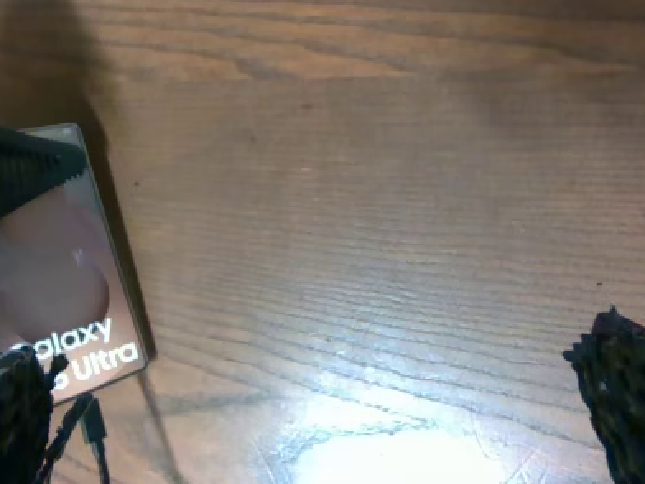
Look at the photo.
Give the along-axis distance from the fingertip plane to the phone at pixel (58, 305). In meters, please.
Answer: 0.186m along the approach axis.
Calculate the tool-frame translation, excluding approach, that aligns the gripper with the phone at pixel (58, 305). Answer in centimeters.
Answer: The in-plane displacement from the gripper axis to the phone at pixel (58, 305) amounts to 14.3cm to the left and 12.6cm down.
